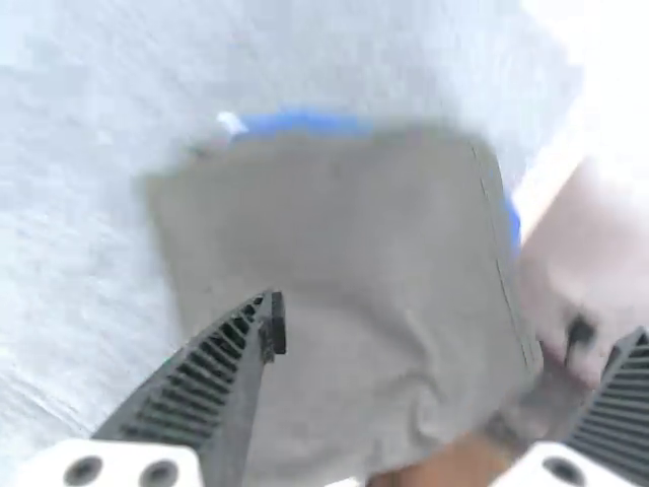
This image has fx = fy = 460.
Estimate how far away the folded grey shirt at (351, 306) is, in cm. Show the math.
Real size ≈ 22.1 cm
Edge pixels: (309, 131), (391, 467)
Size in the image = √((391 − 309)² + (467 − 131)²) = 346 px
Depth = focal length × real size / size in the image = 460 × 22.1 / 346 = 29.4 cm
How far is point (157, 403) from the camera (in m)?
0.088
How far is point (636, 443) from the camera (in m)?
0.073
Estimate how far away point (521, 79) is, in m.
0.327
